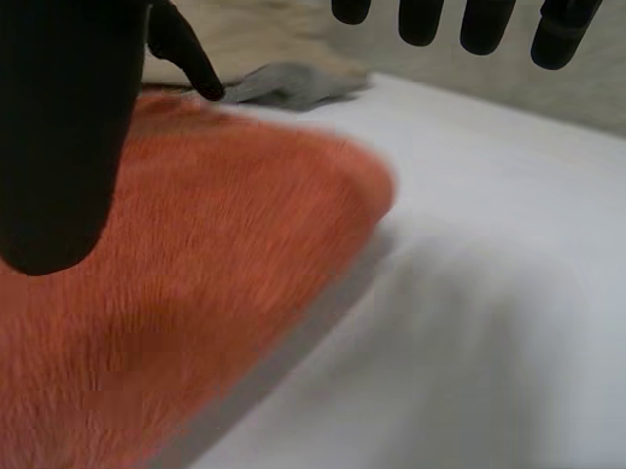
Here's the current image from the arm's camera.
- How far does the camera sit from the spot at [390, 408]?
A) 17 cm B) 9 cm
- A
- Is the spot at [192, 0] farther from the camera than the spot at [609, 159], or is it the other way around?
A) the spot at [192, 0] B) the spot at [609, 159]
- A
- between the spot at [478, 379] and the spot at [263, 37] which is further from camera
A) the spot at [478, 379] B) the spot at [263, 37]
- B
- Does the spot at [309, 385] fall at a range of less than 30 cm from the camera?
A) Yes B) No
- A
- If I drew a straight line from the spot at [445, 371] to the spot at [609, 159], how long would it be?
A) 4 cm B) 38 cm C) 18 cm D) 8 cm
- B
